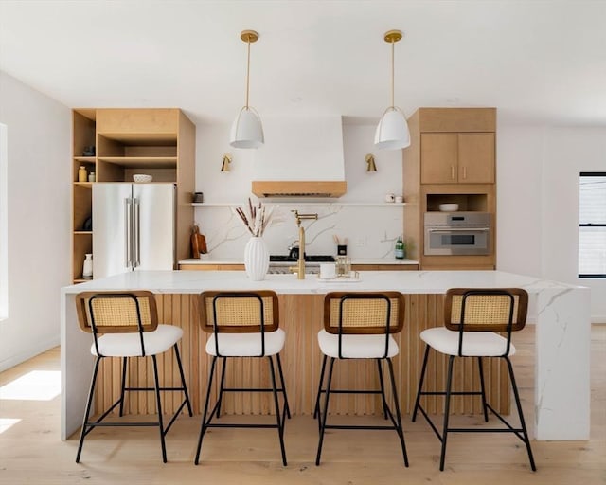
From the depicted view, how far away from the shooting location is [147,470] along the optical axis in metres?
1.93

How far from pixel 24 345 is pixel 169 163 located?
2377 mm

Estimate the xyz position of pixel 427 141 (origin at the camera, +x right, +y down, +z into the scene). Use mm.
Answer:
(1349, -1093, 4203)

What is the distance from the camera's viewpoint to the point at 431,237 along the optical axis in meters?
4.25

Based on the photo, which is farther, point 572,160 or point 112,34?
point 572,160

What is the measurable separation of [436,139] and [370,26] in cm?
193

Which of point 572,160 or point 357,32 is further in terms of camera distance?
point 572,160

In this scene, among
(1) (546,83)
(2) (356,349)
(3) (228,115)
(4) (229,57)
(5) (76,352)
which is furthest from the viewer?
(3) (228,115)

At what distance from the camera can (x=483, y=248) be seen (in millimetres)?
4238

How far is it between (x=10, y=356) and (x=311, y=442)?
2953mm

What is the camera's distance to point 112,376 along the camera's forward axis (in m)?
2.48

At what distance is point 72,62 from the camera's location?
10.2 feet

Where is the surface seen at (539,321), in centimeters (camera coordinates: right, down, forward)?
(133, 45, 219)

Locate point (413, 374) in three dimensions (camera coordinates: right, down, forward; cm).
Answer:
(71, 84, 248)

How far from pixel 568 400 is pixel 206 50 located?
3.30 m

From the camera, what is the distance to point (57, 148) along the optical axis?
4.11 m

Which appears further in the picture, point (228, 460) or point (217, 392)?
point (217, 392)

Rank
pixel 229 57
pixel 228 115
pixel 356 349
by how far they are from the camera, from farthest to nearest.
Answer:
1. pixel 228 115
2. pixel 229 57
3. pixel 356 349

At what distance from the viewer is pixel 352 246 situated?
193 inches

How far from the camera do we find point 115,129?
4234mm

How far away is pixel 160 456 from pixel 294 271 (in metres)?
1.33

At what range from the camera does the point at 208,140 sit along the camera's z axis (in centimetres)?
488

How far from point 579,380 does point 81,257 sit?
470cm
